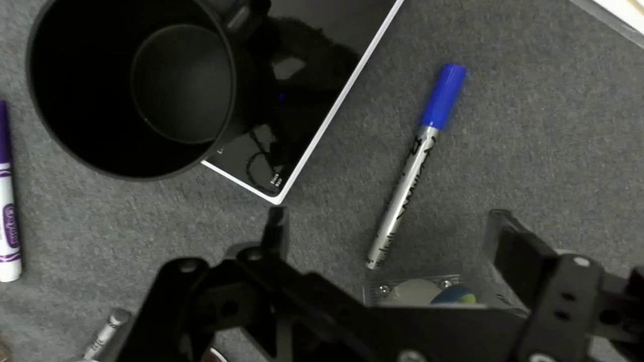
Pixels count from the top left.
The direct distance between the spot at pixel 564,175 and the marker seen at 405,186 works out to 13.1 cm.
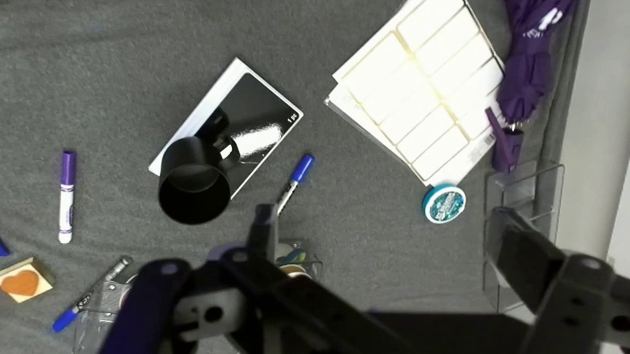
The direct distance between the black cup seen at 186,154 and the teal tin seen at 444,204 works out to 48.9 cm.
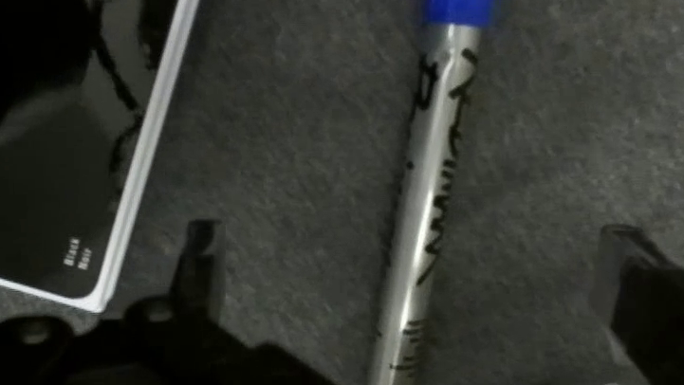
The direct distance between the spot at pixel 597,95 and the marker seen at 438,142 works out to 5.2 cm.
